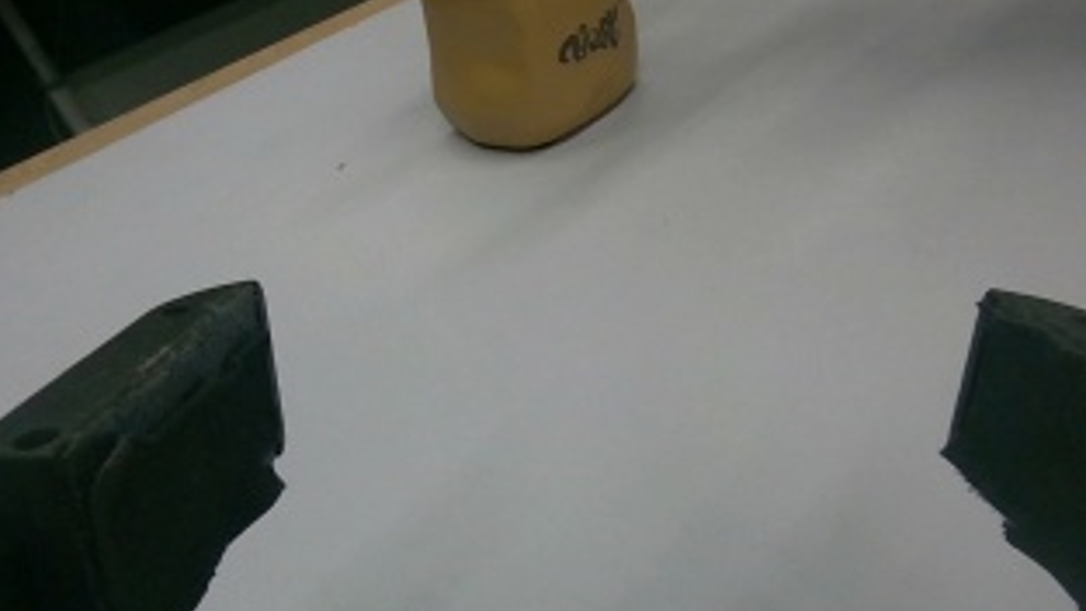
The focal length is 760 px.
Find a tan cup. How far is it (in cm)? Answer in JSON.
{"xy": [522, 36], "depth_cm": 25.9}
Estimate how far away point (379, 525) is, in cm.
17.2
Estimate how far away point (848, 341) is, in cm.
18.9
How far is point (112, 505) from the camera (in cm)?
6.5
